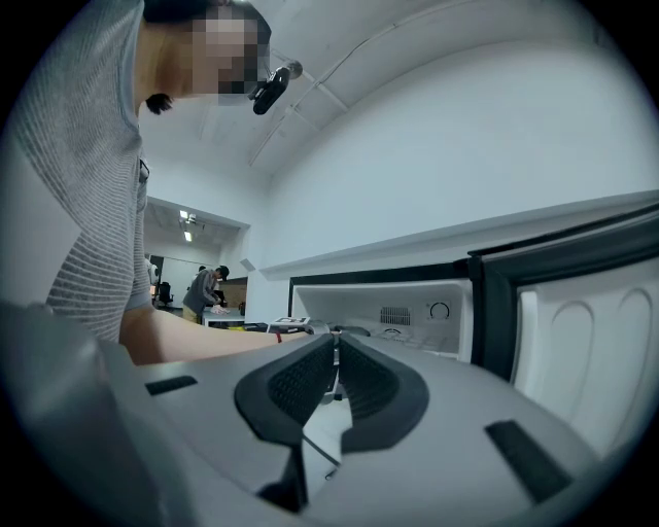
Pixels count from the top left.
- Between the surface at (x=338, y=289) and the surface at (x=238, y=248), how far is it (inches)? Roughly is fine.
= 144
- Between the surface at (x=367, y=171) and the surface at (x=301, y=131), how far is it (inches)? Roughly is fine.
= 54
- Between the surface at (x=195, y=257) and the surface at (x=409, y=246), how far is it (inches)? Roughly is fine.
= 224
